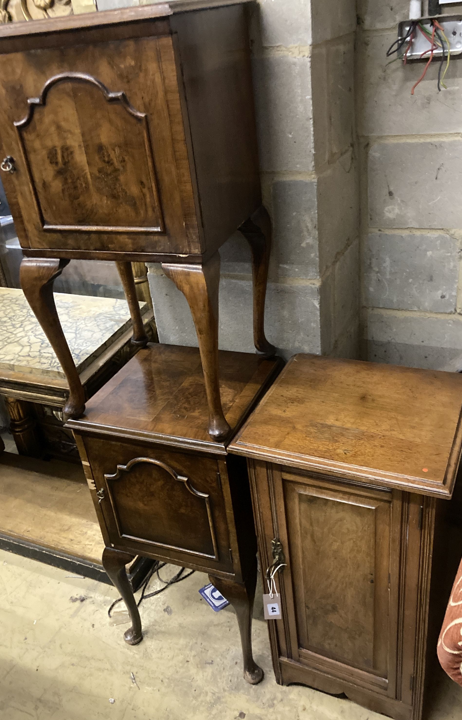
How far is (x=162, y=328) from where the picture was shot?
172 cm

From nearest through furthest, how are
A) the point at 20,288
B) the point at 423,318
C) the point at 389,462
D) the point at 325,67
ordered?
1. the point at 389,462
2. the point at 325,67
3. the point at 423,318
4. the point at 20,288

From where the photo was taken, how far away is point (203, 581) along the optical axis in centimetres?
192

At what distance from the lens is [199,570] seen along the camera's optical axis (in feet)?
4.81

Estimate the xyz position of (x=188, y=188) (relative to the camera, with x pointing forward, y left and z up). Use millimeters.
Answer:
(1042, 76, 307)

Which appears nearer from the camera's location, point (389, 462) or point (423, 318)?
point (389, 462)

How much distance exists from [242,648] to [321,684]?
230mm

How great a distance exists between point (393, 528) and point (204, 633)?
0.86m

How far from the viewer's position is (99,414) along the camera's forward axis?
1.41m

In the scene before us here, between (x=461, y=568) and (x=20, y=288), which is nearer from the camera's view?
(x=461, y=568)

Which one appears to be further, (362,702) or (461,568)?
(362,702)

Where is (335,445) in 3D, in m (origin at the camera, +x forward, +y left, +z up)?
(1.17, -0.21, -0.17)

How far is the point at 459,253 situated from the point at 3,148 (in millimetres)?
1137

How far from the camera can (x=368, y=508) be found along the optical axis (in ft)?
3.82

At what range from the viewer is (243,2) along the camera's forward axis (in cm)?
118

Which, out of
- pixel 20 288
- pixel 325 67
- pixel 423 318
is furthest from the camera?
pixel 20 288

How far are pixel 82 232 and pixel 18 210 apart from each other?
0.15 m

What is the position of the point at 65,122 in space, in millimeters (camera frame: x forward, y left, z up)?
(1066, 303, 434)

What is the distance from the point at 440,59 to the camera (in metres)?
1.36

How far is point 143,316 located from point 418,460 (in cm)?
121

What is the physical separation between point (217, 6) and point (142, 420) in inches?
34.2

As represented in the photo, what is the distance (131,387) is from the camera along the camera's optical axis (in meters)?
1.51

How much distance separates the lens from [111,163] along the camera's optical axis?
1076 millimetres
